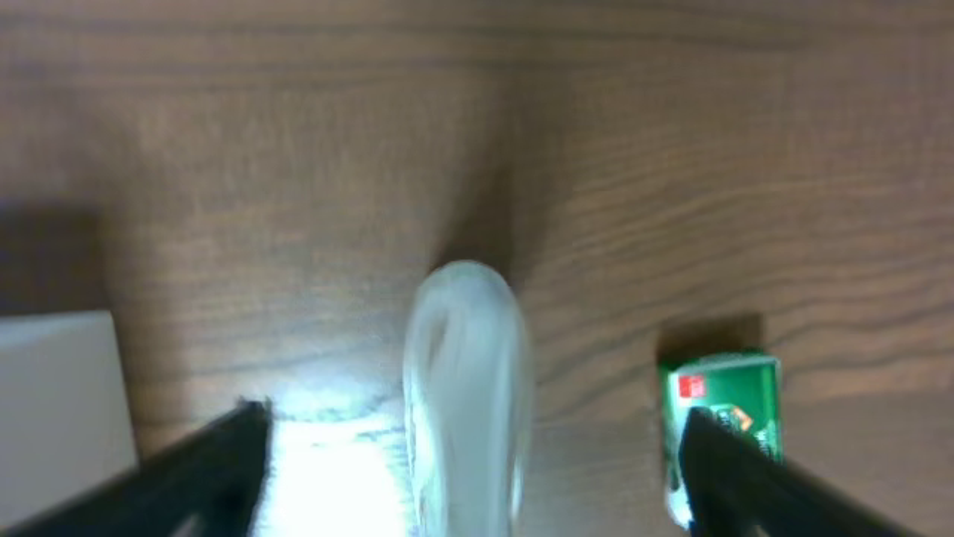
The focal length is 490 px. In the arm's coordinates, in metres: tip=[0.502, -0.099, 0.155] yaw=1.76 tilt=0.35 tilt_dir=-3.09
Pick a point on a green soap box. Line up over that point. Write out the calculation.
Green soap box: pixel (723, 382)
Where the gripper would land: (458, 307)
Offset right in the image ≈ 0.131 m
Offset up in the image ≈ -0.033 m
Image right, in the arm's axes = (cos(yaw), sin(yaw)) = (cos(1.76), sin(1.76)) = (-0.188, 0.982)
Image up, in the arm's axes = (-sin(yaw), cos(yaw)) = (-0.982, -0.188)
Move = offset right · image right + offset up · image up = 0.131 · (-0.188, 0.982) + (-0.033) · (-0.982, -0.188) = (0.008, 0.135) m
New position = tip + move = (0.502, -0.099) + (0.008, 0.135) = (0.510, 0.036) m
Distance to move = √(0.008² + 0.135²) = 0.135 m
Lined up before moving (within 0.02 m)? 0.135 ≥ 0.02, so no
